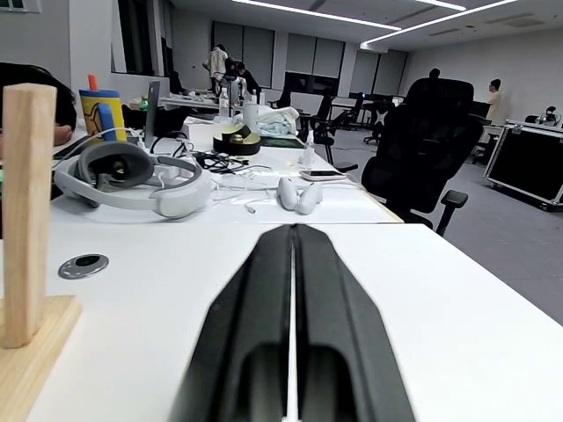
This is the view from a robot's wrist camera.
measured depth of point (95, 148)	21.5 inches.
point (112, 397)–point (441, 367) distance	12.7 inches.
point (112, 397) depth	9.0 inches.
nearer of point (151, 197) and point (389, 226)	Point (151, 197).
